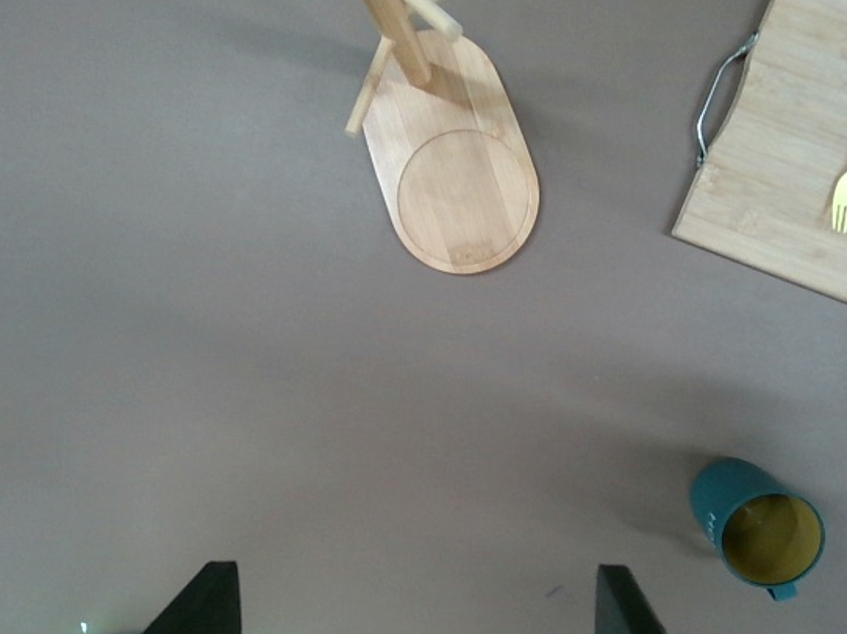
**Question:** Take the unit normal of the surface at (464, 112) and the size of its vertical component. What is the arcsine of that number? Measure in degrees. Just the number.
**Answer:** 89

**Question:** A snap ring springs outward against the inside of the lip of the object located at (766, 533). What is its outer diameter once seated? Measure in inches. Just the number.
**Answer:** 3.0

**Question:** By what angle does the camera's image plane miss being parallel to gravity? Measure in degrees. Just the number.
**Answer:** 80

